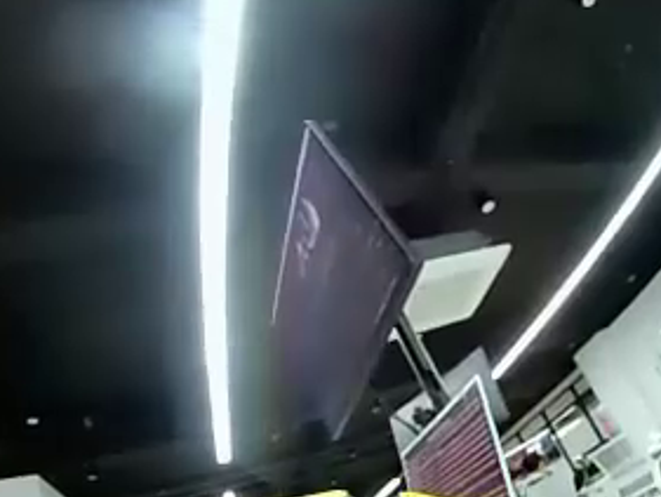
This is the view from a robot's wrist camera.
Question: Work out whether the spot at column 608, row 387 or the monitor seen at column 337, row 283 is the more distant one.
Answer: spot at column 608, row 387

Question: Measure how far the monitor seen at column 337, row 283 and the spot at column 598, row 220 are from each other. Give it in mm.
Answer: 3643

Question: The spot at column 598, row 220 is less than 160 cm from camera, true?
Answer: no

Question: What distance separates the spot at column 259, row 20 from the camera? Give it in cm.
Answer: 191.2

